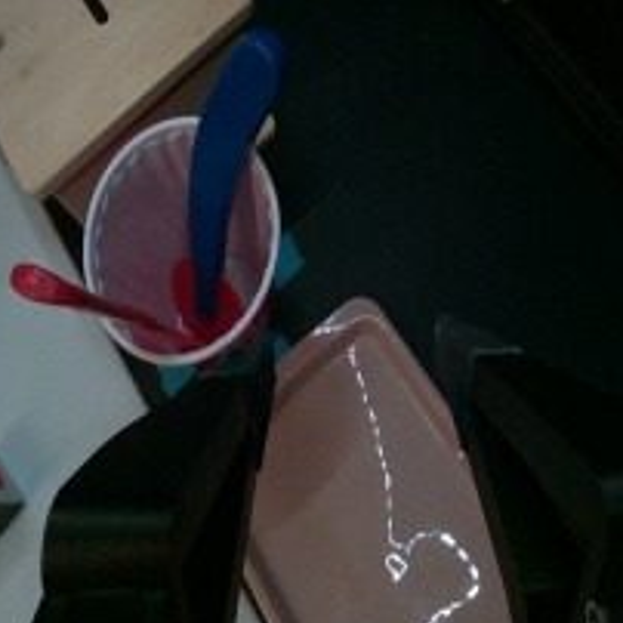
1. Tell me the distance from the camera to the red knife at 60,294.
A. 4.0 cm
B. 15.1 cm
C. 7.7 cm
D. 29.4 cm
B.
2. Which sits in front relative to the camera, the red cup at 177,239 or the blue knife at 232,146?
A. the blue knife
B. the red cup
A.
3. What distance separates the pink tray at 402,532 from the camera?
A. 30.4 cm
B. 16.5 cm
A.
